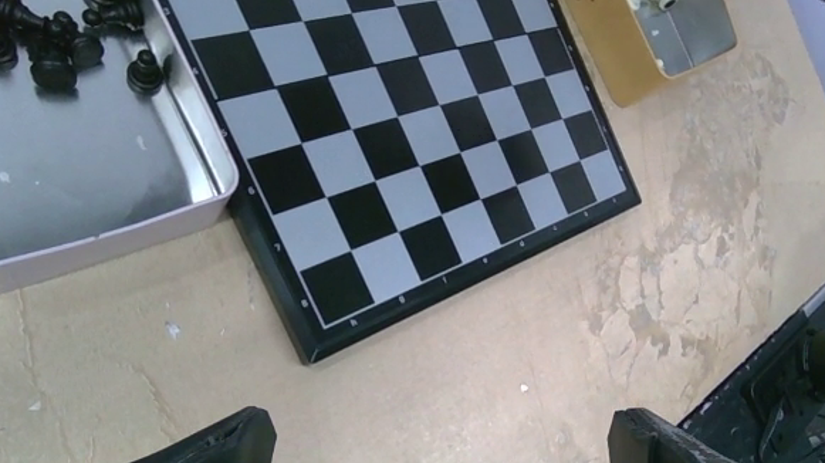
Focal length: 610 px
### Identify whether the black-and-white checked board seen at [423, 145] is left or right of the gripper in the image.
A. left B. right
A.

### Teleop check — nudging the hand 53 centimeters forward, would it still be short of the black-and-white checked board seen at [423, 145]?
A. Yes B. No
B.

